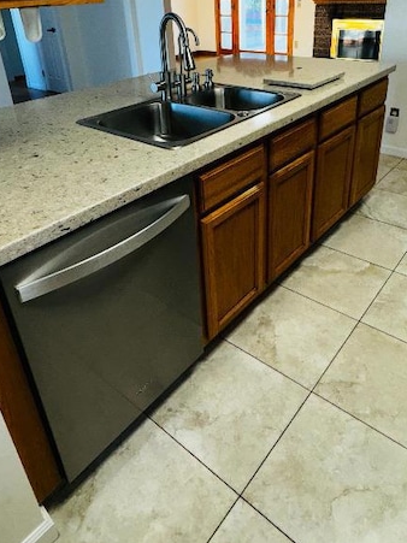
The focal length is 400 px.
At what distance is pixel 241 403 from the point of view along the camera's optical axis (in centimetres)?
158

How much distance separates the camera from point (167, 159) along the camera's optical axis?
3.66ft

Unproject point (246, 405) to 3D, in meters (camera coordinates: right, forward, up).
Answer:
(0.16, 1.57, -0.45)

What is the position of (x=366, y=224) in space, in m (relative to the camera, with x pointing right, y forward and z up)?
(0.99, 2.39, 0.31)

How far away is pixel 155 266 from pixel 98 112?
771 mm

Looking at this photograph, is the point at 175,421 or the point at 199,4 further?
the point at 199,4

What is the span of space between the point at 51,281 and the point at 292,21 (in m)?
7.45

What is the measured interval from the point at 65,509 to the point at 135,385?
374 millimetres

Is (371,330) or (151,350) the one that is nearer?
(151,350)

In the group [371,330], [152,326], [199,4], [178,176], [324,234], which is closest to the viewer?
[178,176]

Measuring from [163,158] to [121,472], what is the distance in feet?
3.25

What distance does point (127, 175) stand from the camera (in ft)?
3.44

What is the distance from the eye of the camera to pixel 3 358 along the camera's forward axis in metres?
0.97

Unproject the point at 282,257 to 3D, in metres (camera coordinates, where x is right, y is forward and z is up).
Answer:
(0.36, 1.85, 0.09)

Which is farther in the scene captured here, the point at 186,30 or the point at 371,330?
the point at 371,330

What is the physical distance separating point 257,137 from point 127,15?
412cm

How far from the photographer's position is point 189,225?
4.15ft

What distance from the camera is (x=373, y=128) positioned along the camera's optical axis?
216 cm

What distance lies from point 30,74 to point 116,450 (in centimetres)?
665

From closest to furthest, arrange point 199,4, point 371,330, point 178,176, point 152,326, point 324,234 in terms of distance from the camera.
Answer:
1. point 178,176
2. point 152,326
3. point 371,330
4. point 324,234
5. point 199,4

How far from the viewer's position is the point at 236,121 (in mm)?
1362

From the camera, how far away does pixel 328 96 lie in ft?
5.19

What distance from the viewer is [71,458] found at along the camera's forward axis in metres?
1.27
